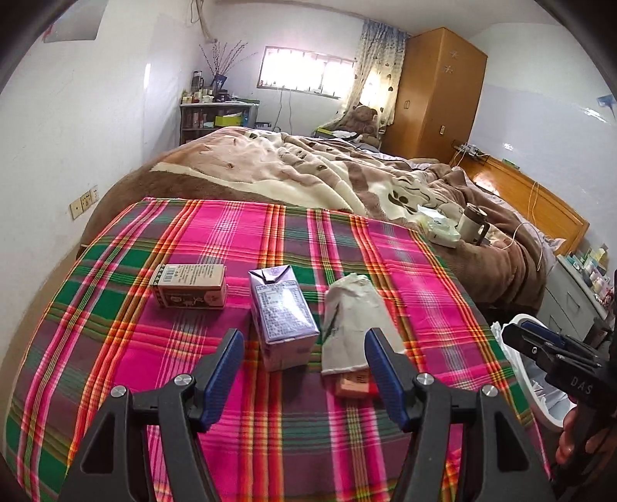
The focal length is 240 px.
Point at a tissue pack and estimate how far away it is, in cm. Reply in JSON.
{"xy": [284, 321], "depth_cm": 15.8}
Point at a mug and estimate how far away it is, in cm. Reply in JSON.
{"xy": [474, 218], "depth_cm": 63.5}
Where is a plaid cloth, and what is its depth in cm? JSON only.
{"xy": [285, 438], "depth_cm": 13.8}
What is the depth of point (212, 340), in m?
0.19
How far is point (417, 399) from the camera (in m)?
0.07
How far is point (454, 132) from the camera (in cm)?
156.4
